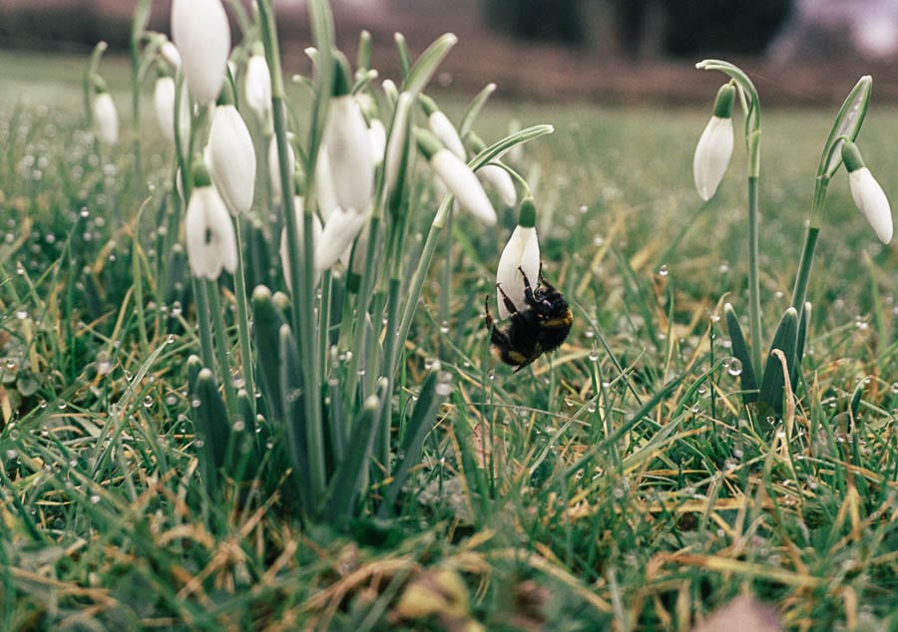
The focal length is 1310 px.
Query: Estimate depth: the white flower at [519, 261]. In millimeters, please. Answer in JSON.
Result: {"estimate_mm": 272}
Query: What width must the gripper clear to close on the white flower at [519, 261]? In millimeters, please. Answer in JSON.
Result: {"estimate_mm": 8}
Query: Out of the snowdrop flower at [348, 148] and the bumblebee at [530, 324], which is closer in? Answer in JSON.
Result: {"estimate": "snowdrop flower"}
